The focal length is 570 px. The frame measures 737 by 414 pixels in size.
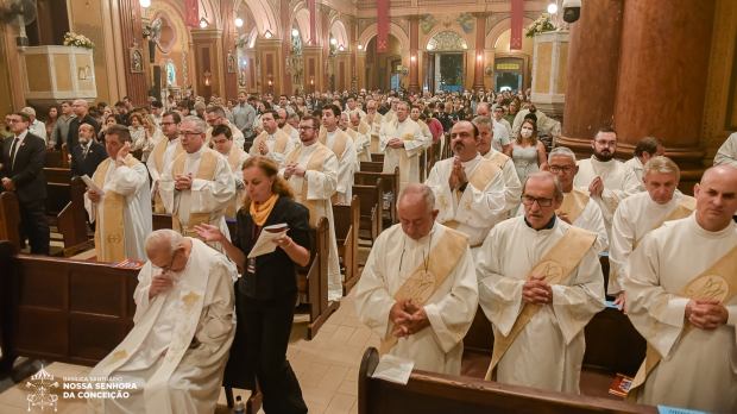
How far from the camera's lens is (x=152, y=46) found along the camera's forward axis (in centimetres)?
1964

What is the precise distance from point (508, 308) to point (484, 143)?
8.50ft

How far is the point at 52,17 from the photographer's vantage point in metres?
13.0

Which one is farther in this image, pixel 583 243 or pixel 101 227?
pixel 101 227

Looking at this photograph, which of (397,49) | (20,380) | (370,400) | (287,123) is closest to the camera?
(370,400)

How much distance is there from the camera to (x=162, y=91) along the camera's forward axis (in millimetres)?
23312

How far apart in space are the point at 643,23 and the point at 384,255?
14.3 feet

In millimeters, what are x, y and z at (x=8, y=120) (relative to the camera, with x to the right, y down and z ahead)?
(-4489, -1076, 7062)

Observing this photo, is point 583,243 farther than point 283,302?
No

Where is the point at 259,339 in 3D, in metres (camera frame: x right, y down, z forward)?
(-0.70, 0.86, 3.65)

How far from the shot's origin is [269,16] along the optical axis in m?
23.6

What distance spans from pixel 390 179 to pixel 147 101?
9.66 meters

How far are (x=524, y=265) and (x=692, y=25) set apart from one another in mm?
4087

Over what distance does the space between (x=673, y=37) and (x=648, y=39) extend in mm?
225

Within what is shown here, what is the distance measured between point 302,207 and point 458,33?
3114 cm

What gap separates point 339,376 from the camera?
4.63 metres

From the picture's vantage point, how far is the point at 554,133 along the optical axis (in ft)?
30.7

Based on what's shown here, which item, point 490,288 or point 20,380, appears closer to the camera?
point 490,288

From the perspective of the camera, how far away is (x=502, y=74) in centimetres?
3350

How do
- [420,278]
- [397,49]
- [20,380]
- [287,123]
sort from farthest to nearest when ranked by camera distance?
1. [397,49]
2. [287,123]
3. [20,380]
4. [420,278]

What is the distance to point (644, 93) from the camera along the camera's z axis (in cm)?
588

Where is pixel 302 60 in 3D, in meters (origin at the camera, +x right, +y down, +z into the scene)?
(-3.06, -6.82, 26.28)

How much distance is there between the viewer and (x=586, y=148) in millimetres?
6879
